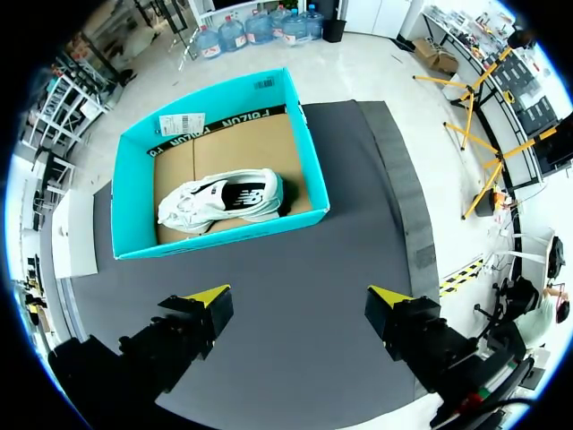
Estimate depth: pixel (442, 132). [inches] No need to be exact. 50 in
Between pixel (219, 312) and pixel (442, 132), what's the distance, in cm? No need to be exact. 204 cm
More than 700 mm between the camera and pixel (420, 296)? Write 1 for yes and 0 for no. 0
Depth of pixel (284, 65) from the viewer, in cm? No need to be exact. 136 cm
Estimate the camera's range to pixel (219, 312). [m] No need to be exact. 0.10 m
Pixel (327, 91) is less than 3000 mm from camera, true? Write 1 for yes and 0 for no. 1
